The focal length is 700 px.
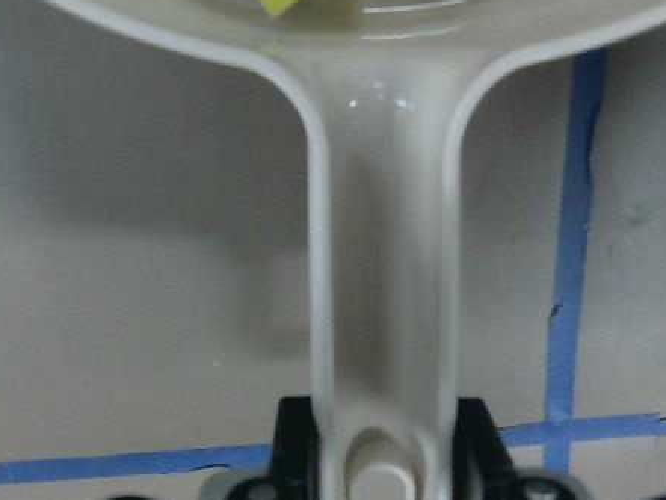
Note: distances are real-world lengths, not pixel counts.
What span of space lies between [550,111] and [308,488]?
14.7 centimetres

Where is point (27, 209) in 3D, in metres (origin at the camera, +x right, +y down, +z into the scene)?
(-0.095, -0.013, 0.218)

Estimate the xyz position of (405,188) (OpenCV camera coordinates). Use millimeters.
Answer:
(17, -14, 161)

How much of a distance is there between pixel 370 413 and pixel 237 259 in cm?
8.0

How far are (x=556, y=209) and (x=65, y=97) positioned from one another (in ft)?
0.51

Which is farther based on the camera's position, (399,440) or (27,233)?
(27,233)

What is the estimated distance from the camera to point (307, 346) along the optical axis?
9.06 inches

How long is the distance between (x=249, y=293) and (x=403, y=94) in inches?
3.66

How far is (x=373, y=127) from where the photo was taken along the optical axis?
0.534 feet

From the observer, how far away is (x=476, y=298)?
233 mm

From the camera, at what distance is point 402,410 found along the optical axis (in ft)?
0.53

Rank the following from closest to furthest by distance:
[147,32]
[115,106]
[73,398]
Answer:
[147,32], [115,106], [73,398]

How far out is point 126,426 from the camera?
239mm

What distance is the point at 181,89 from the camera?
8.29 inches

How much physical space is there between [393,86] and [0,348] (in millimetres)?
158

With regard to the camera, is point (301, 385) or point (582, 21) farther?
point (301, 385)

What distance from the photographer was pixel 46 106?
0.21 m

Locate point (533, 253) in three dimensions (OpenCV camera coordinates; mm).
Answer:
(66, 1, 229)

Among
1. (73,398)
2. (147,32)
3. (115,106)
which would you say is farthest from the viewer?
(73,398)

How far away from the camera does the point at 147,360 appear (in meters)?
0.23

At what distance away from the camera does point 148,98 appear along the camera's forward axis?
21.1 centimetres

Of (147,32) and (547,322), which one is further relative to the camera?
(547,322)

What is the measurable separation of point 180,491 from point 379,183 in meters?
0.15
